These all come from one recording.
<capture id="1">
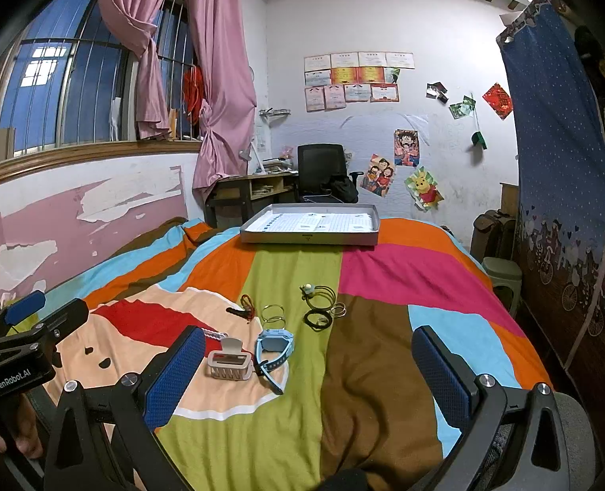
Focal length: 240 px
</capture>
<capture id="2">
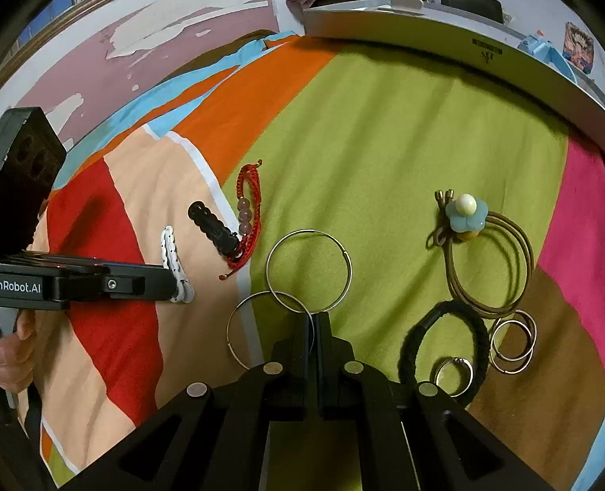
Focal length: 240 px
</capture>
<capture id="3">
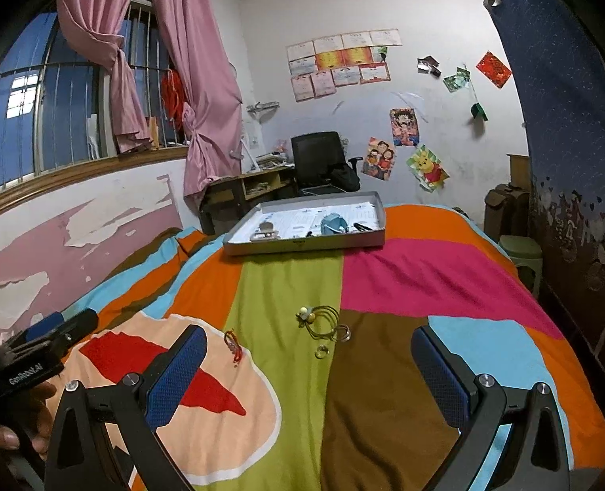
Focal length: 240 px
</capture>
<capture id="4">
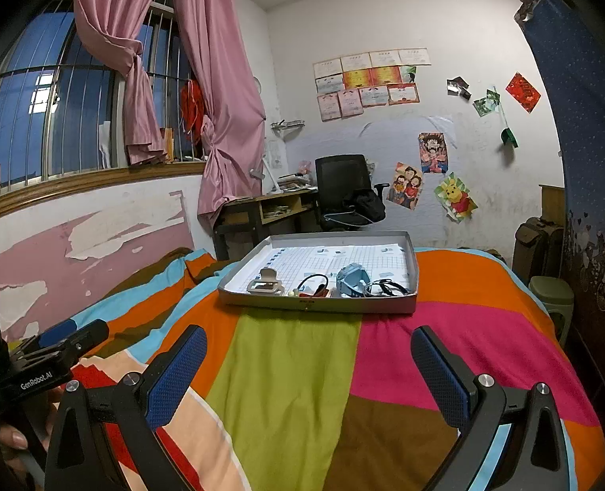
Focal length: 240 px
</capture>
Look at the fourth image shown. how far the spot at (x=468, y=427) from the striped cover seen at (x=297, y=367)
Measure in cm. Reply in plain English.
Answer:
I get 29.3 centimeters.
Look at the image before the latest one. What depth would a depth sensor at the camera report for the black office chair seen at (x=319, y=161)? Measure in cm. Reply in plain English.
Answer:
Somewhere near 200.3 centimeters.
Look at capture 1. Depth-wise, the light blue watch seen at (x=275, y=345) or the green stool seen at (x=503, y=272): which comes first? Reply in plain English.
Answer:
Should be the light blue watch.
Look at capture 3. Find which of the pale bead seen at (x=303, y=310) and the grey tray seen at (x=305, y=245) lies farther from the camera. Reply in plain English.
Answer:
Looks like the grey tray.
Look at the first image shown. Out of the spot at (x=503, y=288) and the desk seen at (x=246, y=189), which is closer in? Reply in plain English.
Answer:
The spot at (x=503, y=288) is closer to the camera.
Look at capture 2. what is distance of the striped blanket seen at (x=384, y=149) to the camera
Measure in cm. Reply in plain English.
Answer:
The camera is 13.6 centimeters from the striped blanket seen at (x=384, y=149).
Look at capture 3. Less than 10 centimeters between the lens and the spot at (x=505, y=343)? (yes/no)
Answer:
No
